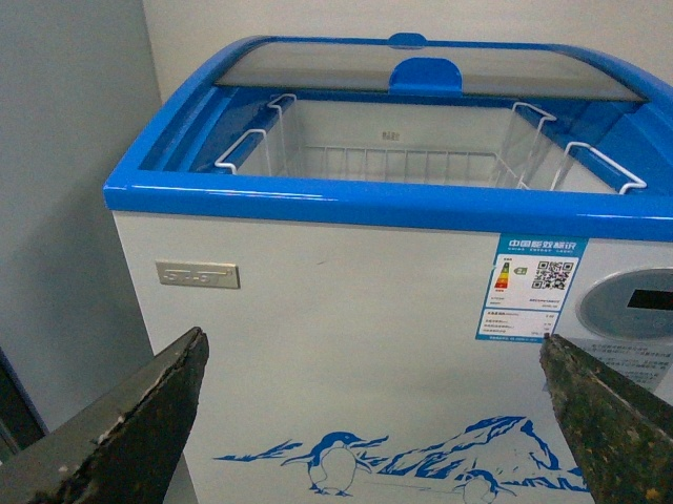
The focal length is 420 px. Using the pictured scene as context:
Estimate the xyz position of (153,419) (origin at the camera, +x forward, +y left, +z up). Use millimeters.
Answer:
(75, 33, -29)

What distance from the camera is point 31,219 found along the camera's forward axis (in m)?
0.55

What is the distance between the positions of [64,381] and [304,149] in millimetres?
563

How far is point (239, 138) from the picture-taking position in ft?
1.71

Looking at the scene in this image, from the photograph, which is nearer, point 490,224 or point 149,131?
point 490,224

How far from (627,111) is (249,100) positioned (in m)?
0.46

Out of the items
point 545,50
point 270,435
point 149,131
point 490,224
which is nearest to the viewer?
point 490,224

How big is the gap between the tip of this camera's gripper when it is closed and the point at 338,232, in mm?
221

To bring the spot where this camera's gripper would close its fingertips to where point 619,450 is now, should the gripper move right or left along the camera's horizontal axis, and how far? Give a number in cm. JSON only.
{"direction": "right", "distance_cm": 4.3}

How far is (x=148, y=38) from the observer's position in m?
0.81

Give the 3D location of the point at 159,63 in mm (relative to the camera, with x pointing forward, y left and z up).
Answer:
(825, 351, 387)

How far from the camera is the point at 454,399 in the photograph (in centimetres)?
40.0

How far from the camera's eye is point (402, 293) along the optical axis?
34.2cm

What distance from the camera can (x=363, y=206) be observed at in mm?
303

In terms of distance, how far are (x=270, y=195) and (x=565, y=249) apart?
0.723ft

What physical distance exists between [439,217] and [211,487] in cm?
45.0

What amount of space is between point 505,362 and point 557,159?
0.33 meters

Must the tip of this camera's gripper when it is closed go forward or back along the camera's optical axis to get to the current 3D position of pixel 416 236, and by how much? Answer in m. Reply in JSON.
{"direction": "forward", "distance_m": 0.212}

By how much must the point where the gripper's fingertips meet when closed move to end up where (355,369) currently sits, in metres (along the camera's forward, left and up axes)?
(0.287, -0.009, -0.082)

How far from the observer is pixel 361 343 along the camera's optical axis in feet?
1.22

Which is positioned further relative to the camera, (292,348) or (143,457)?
(292,348)

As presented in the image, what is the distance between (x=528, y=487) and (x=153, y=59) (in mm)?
943

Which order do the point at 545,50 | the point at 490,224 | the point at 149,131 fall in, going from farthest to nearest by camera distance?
the point at 545,50 → the point at 149,131 → the point at 490,224

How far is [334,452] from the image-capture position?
1.520ft

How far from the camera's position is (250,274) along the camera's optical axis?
1.142 ft

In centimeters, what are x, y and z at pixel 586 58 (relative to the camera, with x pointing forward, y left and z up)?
(59.4, -35.7, 28.6)

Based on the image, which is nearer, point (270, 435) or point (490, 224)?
point (490, 224)
